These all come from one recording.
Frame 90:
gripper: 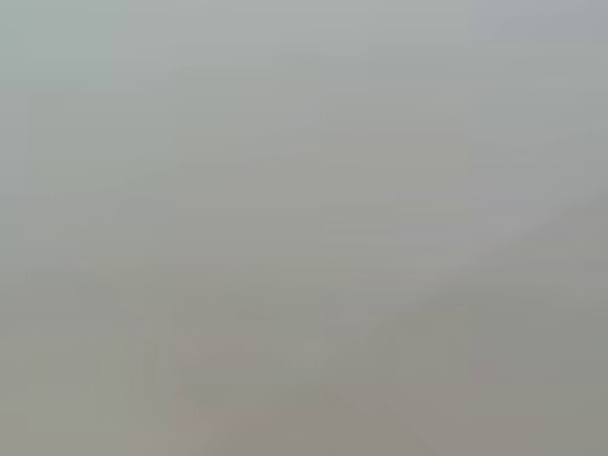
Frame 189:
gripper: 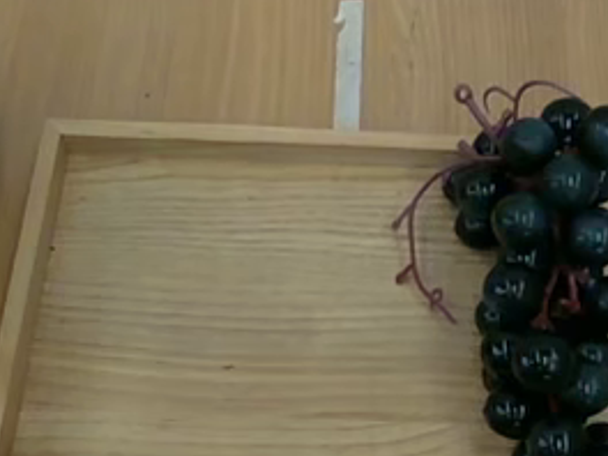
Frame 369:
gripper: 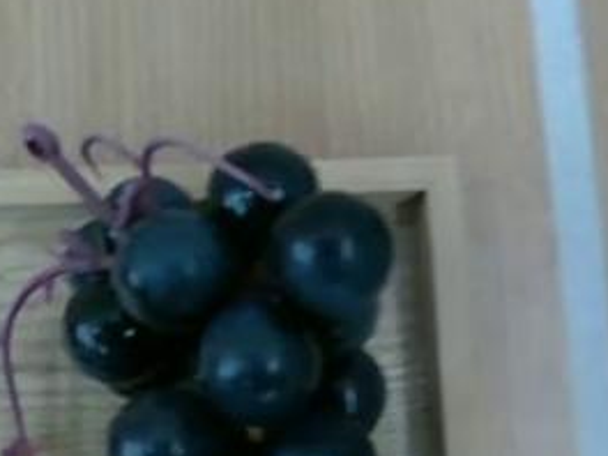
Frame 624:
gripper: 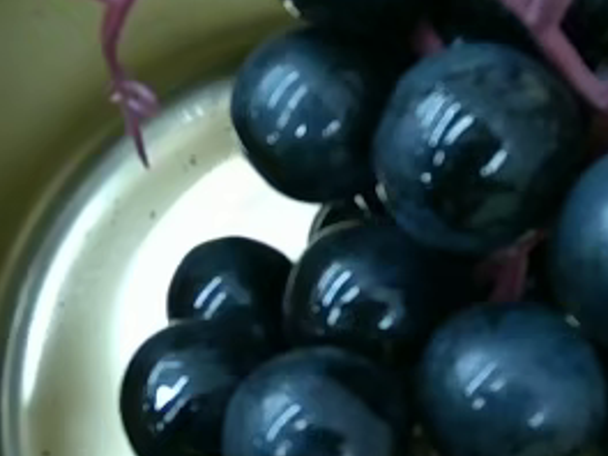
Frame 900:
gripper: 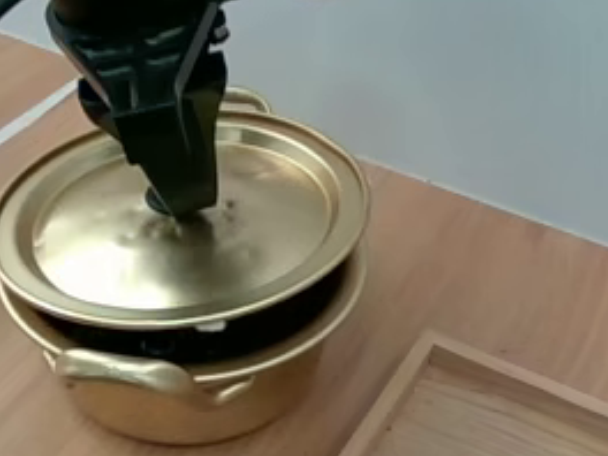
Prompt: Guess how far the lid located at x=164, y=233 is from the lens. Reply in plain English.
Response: The lid located at x=164, y=233 is at a depth of 39.2 centimeters.

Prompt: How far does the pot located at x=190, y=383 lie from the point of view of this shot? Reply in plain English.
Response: In this image, the depth of the pot located at x=190, y=383 is roughly 34.0 centimeters.

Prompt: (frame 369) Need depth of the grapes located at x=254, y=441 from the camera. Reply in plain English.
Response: By my estimate, the grapes located at x=254, y=441 are 15.5 centimeters from the camera.

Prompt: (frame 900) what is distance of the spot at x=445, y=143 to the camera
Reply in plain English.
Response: Measured from the camera, the spot at x=445, y=143 is 55.8 centimeters away.

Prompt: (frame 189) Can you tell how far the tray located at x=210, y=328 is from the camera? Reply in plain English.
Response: The scene depth at the tray located at x=210, y=328 is 36.3 centimeters.

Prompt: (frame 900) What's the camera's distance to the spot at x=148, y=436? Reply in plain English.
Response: The spot at x=148, y=436 has a depth from the camera of 39.6 centimeters.

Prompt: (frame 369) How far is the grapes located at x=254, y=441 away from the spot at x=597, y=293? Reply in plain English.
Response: From the grapes located at x=254, y=441 to the spot at x=597, y=293 it is 10.9 centimeters.

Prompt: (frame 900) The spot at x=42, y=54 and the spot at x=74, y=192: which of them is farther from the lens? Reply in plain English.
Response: From the camera's viewpoint, the farther of the spot at x=42, y=54 and the spot at x=74, y=192 is the spot at x=42, y=54.

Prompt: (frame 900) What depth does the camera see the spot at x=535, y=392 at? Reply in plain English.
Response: The scene depth at the spot at x=535, y=392 is 41.5 centimeters.

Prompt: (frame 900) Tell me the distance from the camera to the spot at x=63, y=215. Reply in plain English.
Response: In camera coordinates, the spot at x=63, y=215 has a depth of 40.5 centimeters.

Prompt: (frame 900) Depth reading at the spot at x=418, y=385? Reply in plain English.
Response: From where the picture was taken, the spot at x=418, y=385 is about 43.0 centimeters away.

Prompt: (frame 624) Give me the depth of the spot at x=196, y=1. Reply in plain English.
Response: Relative to the camera, the spot at x=196, y=1 sits at a depth of 13.1 centimeters.

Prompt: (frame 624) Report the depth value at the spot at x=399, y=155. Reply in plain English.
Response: The estimated depth of the spot at x=399, y=155 from the camera is 8.8 centimeters.

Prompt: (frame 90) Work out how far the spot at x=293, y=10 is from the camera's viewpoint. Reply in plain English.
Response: From where the picture was taken, the spot at x=293, y=10 is about 52.4 centimeters away.

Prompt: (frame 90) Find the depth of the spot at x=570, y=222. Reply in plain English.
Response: The distance between the lens and the spot at x=570, y=222 is 52.7 centimeters.

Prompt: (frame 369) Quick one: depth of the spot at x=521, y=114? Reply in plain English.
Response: In camera coordinates, the spot at x=521, y=114 has a depth of 23.1 centimeters.

